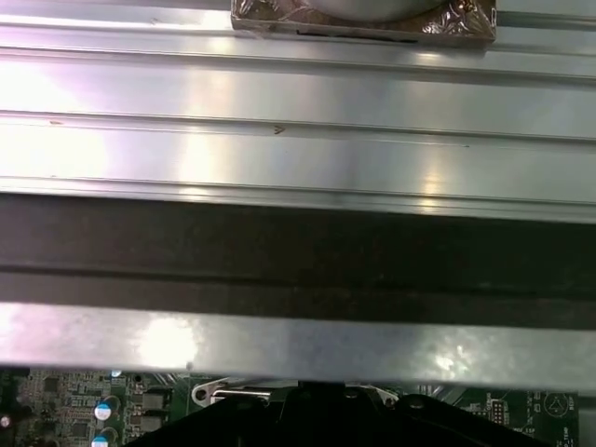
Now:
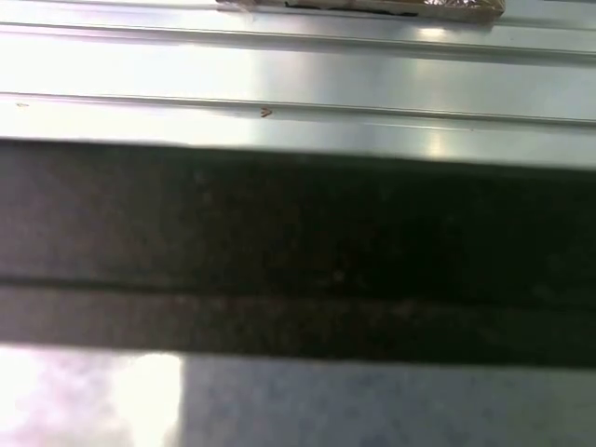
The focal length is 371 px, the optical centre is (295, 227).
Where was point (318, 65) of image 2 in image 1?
[326, 87]
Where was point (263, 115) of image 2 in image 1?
[276, 132]
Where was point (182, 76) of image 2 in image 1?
[200, 97]
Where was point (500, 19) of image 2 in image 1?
[492, 45]
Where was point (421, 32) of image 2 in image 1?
[420, 57]
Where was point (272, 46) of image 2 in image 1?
[283, 69]
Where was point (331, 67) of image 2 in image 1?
[338, 89]
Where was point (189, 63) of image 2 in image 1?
[207, 86]
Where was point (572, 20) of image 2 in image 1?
[558, 46]
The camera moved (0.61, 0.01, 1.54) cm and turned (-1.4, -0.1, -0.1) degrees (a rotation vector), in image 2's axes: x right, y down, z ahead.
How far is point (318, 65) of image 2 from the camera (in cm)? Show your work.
Match in image 1: (326, 87)
Lens distortion: small
Corrected for the turn = (326, 87) rotated by (1.4, 0.1, 0.1) degrees = (327, 77)
Parallax in y = 77 - 65 = 12 px
Pixels from centre = 77 - 227 = -150 px
Depth = (focal length * move down - pixels from centre * move ahead) / parallax = (371 * 0.01 - (-150) * 1.54) / 12 = (3.71 - (-231)) / 12 = 234.71 / 12 = 19.6 cm
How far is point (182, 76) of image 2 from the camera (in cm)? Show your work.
Match in image 1: (200, 97)
Lens distortion: small
Corrected for the turn = (200, 97) rotated by (1.4, 0.1, 0.1) degrees = (200, 87)
Parallax in x = 200 - 182 = 18 px
Pixels from centre = 200 - 295 = -95 px
Depth = (focal length * move right - pixels from centre * move ahead) / parallax = (371 * 0.61 - (-95) * 1.54) / 18 = (226.31 - (-146.3)) / 18 = 372.61 / 18 = 20.7 cm
